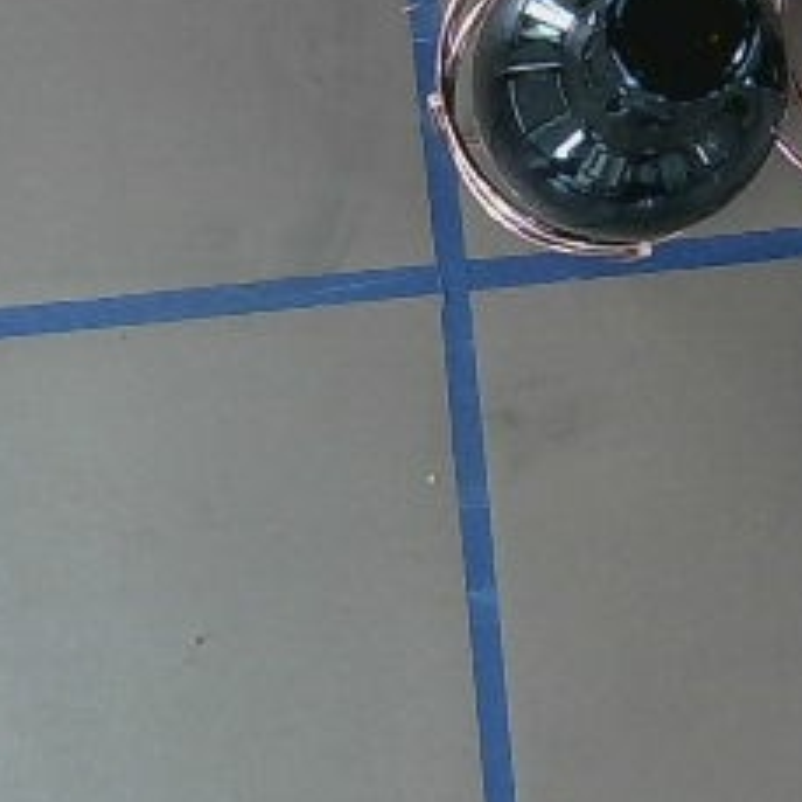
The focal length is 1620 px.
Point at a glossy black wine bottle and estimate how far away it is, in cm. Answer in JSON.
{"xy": [628, 75], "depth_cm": 26.7}
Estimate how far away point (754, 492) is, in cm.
52.2
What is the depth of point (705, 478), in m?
0.52
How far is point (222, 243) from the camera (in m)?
0.52
